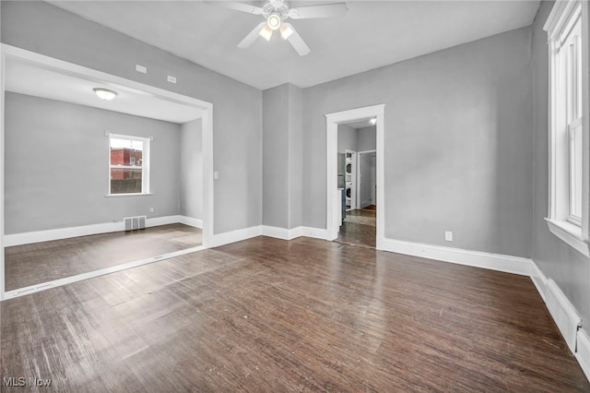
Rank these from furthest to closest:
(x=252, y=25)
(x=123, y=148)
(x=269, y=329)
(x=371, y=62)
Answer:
1. (x=123, y=148)
2. (x=371, y=62)
3. (x=252, y=25)
4. (x=269, y=329)

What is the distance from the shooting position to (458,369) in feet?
4.63

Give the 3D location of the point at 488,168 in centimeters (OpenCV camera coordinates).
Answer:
(243, -35, 300)

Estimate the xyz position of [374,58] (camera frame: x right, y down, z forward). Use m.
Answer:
(1.17, -2.03, 3.51)

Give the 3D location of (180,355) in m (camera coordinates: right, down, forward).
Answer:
(-0.73, 1.02, 1.53)

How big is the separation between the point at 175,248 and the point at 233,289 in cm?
202

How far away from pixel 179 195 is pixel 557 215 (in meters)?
7.09

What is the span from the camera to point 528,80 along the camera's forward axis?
2.73 meters

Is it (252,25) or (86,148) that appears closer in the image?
(252,25)

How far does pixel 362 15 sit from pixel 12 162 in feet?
19.9

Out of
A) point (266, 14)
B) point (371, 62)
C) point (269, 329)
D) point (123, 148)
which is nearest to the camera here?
point (269, 329)

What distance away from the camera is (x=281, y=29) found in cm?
236

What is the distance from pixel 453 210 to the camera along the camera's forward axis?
10.6 feet

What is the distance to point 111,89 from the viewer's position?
156 inches

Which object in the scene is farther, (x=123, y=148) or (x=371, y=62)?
(x=123, y=148)

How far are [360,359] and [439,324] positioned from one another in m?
0.81

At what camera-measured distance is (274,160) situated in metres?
4.73

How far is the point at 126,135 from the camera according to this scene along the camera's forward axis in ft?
18.2

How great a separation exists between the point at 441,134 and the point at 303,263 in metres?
2.61

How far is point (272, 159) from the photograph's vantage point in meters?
4.75

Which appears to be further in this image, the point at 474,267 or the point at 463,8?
the point at 474,267

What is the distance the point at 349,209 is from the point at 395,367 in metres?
7.35

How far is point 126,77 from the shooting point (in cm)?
296
